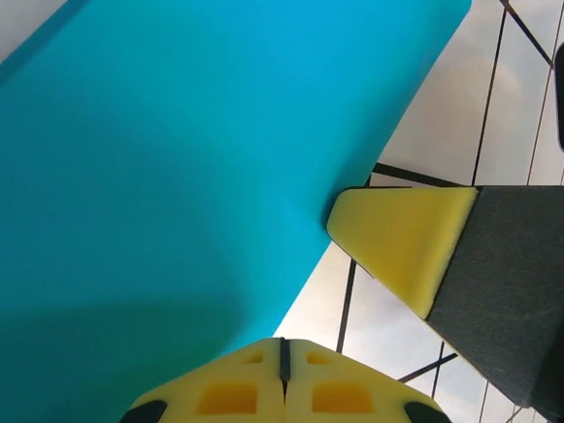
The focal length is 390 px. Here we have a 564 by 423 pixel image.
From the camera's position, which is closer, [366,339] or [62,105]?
[62,105]

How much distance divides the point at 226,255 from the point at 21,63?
6.0 cm

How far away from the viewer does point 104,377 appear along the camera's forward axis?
0.084 m

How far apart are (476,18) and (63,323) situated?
209 millimetres

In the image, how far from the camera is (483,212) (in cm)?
9.4

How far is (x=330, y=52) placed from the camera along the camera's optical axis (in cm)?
11.8

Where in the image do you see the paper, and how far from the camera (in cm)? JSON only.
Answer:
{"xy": [166, 178], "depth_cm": 8.8}

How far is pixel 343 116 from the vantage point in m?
0.127

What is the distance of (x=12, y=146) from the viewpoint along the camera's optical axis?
2.65 inches

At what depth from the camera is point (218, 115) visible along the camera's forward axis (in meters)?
0.095

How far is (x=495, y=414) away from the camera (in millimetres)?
320

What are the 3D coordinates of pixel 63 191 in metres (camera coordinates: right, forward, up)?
(-0.042, 0.073, 0.004)

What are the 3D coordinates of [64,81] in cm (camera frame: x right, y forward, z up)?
(-4.1, 7.1, 2.4)

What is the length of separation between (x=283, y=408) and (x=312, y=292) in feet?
0.237

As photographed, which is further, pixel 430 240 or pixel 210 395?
pixel 430 240

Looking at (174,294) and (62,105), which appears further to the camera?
(174,294)

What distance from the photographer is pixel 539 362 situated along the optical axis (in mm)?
88

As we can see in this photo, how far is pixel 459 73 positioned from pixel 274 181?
0.125m
